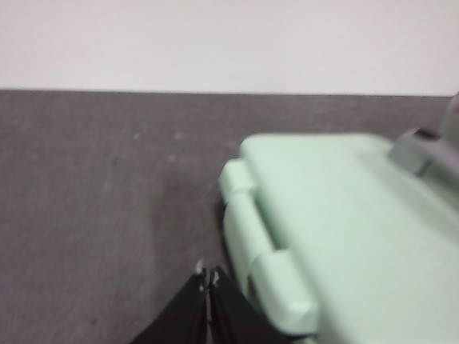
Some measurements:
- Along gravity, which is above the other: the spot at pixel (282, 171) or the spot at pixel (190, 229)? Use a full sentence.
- Of the spot at pixel (282, 171) and the spot at pixel (190, 229), the spot at pixel (282, 171) is higher.
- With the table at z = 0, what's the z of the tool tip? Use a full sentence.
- The tool tip's height over the table is 0.152 m.
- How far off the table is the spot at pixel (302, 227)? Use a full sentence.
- Measured up from the table, the spot at pixel (302, 227) is at 0.086 m.
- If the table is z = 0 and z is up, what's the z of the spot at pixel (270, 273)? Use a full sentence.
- Relative to the table, the height of the spot at pixel (270, 273) is 0.076 m.
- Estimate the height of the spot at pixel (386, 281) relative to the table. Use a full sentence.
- Measured up from the table, the spot at pixel (386, 281) is at 0.088 m.
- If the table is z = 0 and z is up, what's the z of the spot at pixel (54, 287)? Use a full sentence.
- Relative to the table, the height of the spot at pixel (54, 287) is 0.000 m.
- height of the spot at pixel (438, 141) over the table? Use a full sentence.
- Relative to the table, the height of the spot at pixel (438, 141) is 0.126 m.
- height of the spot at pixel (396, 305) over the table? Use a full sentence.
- Measured up from the table, the spot at pixel (396, 305) is at 0.088 m.
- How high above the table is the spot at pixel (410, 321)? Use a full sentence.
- The spot at pixel (410, 321) is 0.088 m above the table.
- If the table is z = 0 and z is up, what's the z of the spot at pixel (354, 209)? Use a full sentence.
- Measured up from the table, the spot at pixel (354, 209) is at 0.087 m.
